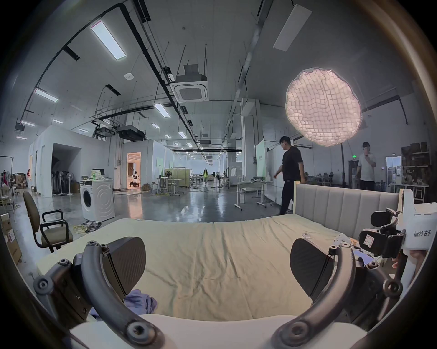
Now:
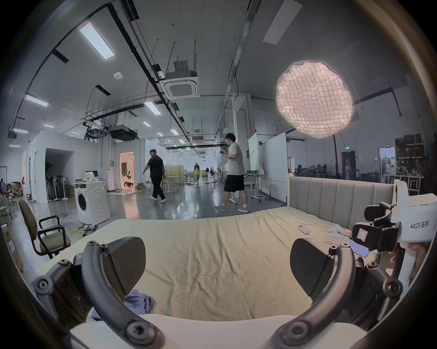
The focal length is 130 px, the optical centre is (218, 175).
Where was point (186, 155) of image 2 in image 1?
[193, 159]
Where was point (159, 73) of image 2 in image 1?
[169, 75]
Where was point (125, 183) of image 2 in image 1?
[131, 183]
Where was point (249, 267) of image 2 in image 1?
[253, 273]
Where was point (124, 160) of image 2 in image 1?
[131, 160]
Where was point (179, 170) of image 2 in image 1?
[185, 173]
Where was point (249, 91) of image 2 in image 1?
[258, 97]
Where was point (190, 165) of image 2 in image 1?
[197, 169]
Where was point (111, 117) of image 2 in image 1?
[120, 117]
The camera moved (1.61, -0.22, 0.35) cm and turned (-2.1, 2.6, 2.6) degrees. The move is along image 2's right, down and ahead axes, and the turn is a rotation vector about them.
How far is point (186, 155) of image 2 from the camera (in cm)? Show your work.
Match in image 1: (193, 159)
Lens distortion: small
With the camera's turn undone = (193, 159) rotated by (2.1, -2.6, -2.6) degrees = (186, 155)
Parallax in x = 186 - 186 = 0 px, too small to triangulate
Estimated depth ≈ 746.0 cm
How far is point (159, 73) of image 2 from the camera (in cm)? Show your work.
Match in image 1: (169, 75)
Lens distortion: too large to triangulate
Estimated depth ≈ 383.3 cm
